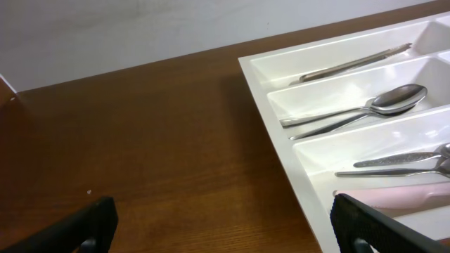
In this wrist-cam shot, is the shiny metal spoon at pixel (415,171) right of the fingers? Yes.
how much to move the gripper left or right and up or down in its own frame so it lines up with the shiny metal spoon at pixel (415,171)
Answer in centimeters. right by 20.6, down by 7.9
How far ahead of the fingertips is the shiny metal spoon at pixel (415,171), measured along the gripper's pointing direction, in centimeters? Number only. 12.8
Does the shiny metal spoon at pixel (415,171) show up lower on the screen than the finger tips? No.
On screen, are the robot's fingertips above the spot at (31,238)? Yes.
